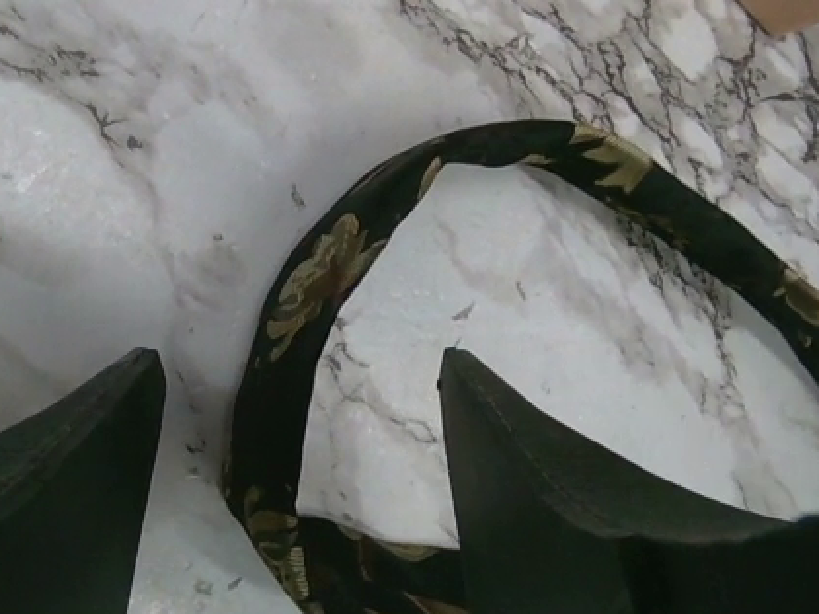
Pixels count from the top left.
Do we move right or left to line up with the fabric seen at <383, 597>?
Answer:
right
